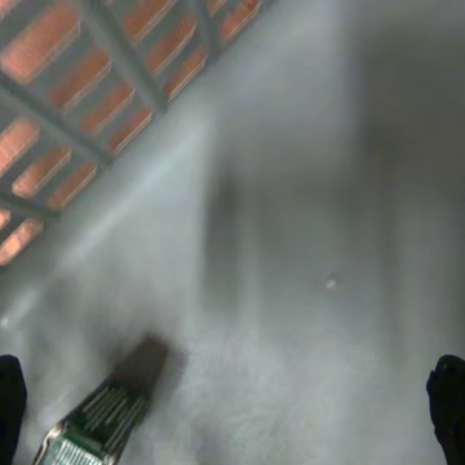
**In the approach direction, what's the distance between the fingertips and the dark green packet located at (85, 439)? Measure in centimetres. Use a full sentence.**
Measured along the approach axis, the fingertips are short of the dark green packet located at (85, 439) by 2.8 cm.

**gripper to the dark green packet located at (85, 439): go left or go right? Use a full sentence.**
To grasp the dark green packet located at (85, 439), the jaws have to slide left.

